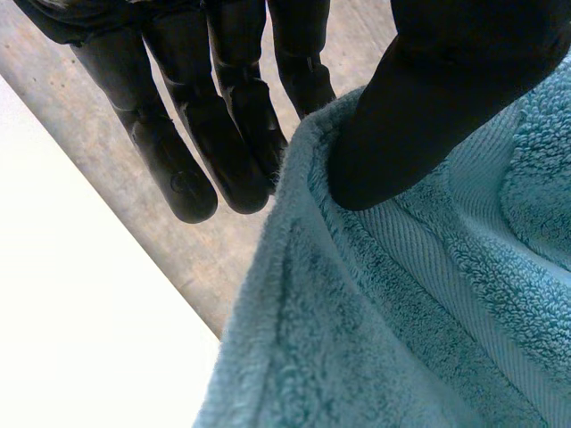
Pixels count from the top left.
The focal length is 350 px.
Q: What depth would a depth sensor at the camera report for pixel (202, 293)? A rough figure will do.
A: 27 in
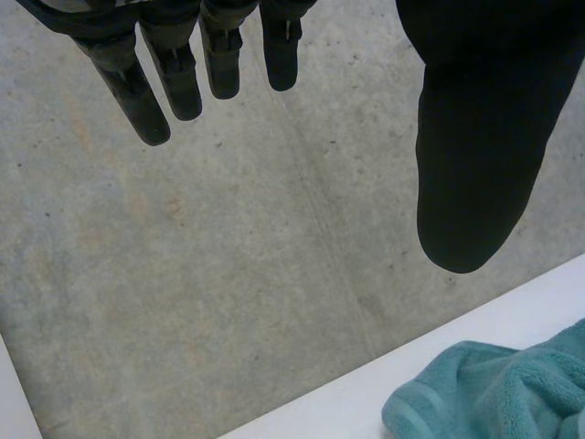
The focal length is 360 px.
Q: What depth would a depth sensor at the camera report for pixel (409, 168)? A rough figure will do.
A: 29 in
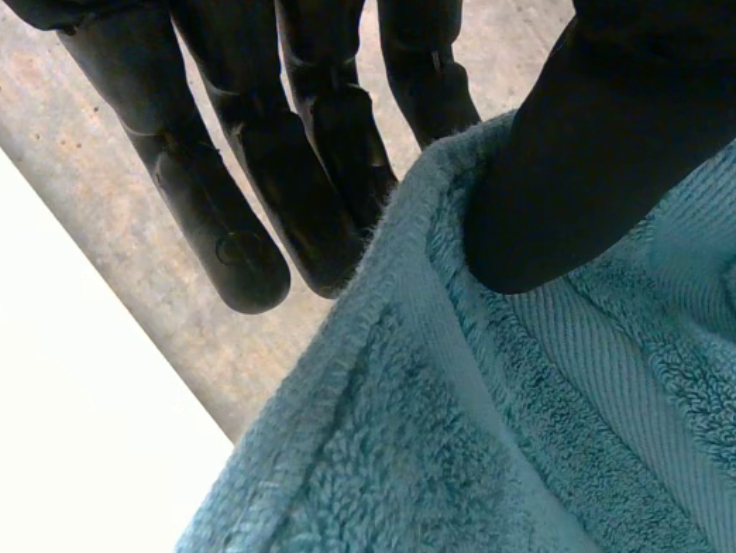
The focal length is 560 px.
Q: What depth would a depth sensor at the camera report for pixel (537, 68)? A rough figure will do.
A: 24 in
